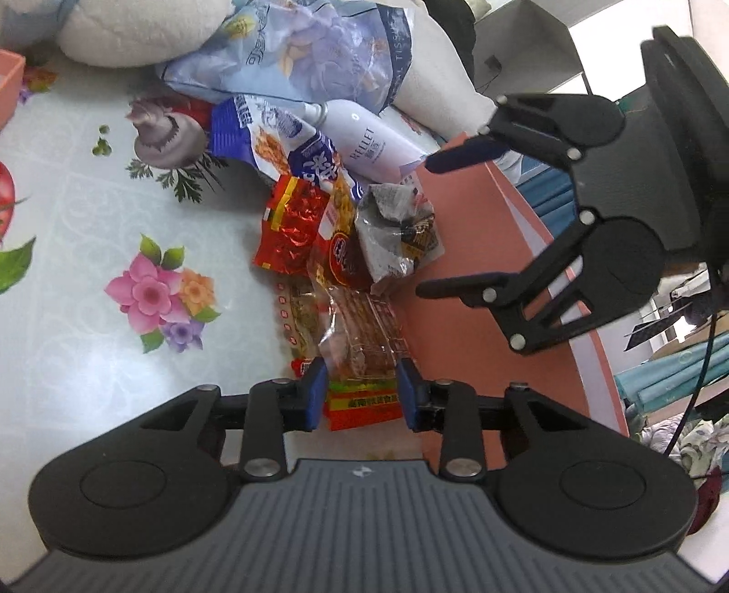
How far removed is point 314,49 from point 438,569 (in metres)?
0.338

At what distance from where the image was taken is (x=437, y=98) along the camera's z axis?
1.807 ft

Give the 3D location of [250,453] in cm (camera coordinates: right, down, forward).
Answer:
(-2.4, 3.5, 6.3)

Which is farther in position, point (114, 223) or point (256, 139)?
point (256, 139)

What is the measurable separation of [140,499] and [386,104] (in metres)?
0.366

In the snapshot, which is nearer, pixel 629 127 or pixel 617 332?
pixel 629 127

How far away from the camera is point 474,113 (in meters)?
0.649

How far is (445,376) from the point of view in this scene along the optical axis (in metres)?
0.220

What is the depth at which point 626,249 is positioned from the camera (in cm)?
12.1

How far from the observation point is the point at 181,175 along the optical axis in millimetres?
175

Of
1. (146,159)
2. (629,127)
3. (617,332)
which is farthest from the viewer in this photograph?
(617,332)

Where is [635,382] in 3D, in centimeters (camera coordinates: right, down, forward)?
(113.7, 40.6, 104.6)

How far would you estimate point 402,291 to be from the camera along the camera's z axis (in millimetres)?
266

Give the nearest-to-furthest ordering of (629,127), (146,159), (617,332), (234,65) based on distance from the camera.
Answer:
(629,127) → (146,159) → (234,65) → (617,332)

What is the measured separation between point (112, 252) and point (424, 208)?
18.9cm

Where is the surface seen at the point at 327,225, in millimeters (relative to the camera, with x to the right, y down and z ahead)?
(-21, -35, 191)

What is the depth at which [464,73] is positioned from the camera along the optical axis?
2.454 feet

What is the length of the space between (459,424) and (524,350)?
82 millimetres

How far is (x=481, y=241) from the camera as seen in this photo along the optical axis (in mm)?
224

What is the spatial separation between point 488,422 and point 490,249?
0.147 meters

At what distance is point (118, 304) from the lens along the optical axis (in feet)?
0.392

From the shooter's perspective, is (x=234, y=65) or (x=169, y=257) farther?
(x=234, y=65)

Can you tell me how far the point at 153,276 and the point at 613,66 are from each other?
7.726 feet
